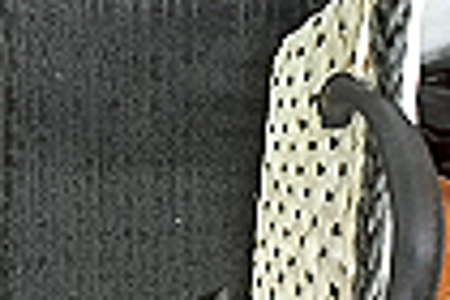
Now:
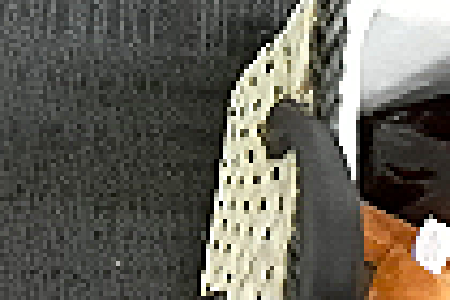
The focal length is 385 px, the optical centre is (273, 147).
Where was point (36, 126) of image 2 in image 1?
[97, 103]
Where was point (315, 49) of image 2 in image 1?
[376, 30]
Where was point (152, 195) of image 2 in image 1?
[204, 160]
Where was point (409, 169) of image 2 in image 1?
[444, 127]
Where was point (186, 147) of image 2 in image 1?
[233, 116]
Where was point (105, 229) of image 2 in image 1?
[165, 193]
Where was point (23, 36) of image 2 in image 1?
[76, 17]
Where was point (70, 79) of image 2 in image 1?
[123, 56]
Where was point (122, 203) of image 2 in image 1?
[178, 169]
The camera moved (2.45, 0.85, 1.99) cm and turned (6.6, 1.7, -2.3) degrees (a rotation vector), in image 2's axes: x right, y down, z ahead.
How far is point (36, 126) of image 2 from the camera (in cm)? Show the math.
Match in image 1: (97, 103)
Lens distortion: small
Corrected for the turn = (97, 103) rotated by (-6.6, -1.7, 2.3) degrees = (85, 140)
Parallax in x = 85 - 36 = 49 px
Pixels from centre = 85 - 273 = -188 px
Depth = (focal length * move right - pixels from centre * move ahead) / parallax = (385 * 2.45 - (-188) * 1.99) / 49 = (943.25 - (-374.12)) / 49 = 1317.37 / 49 = 26.9 cm
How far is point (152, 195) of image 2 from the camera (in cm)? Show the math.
Match in image 1: (204, 160)
Lens distortion: small
Corrected for the turn = (204, 160) rotated by (-6.6, -1.7, 2.3) degrees = (190, 202)
Parallax in x = 190 - 152 = 38 px
Pixels from centre = 190 - 273 = -83 px
Depth = (focal length * move right - pixels from centre * move ahead) / parallax = (385 * 2.45 - (-83) * 1.99) / 38 = (943.25 - (-165.17)) / 38 = 1108.42 / 38 = 29.2 cm
